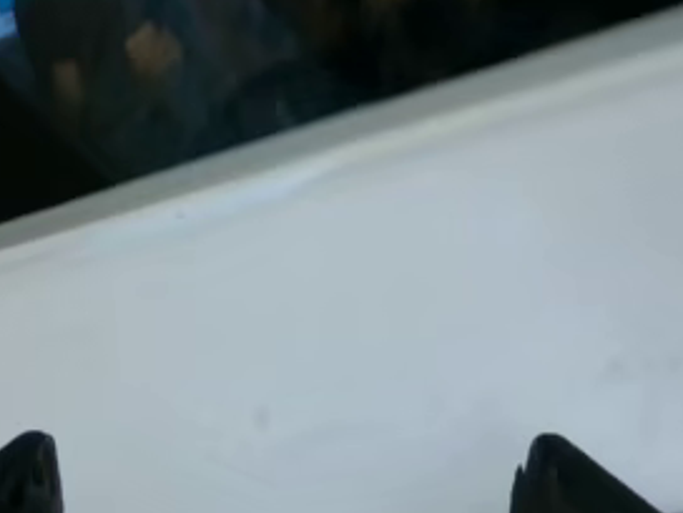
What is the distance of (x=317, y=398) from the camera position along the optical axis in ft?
2.165

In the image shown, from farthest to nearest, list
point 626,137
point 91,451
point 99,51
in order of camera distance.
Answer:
1. point 91,451
2. point 99,51
3. point 626,137

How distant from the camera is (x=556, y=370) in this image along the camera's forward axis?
0.616 metres

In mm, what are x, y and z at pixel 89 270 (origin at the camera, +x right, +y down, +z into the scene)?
(-199, 11, 630)

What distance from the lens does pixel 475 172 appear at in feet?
1.804

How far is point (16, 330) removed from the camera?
670mm

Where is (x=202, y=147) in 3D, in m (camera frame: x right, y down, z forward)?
(-0.106, -0.082, 0.605)

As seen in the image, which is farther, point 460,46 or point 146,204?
point 146,204

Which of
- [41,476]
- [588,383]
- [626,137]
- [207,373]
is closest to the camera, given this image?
[41,476]

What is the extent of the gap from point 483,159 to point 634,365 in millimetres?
191

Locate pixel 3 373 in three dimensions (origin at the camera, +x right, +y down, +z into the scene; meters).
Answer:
(-0.293, 0.101, 0.695)

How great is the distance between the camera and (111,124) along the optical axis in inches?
23.77

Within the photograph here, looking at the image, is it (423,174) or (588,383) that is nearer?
(423,174)

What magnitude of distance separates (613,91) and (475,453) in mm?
304

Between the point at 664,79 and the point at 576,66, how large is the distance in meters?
0.052

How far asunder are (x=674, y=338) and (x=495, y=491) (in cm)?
19.3

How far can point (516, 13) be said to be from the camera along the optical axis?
53.3 centimetres

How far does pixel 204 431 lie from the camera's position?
69.4 centimetres

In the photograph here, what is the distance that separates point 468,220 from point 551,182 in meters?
0.060

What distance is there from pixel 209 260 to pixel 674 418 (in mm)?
359

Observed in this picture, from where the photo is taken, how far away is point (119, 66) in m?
0.580

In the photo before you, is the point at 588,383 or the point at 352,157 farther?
the point at 588,383

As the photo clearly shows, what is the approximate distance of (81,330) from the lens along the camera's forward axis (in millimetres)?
660
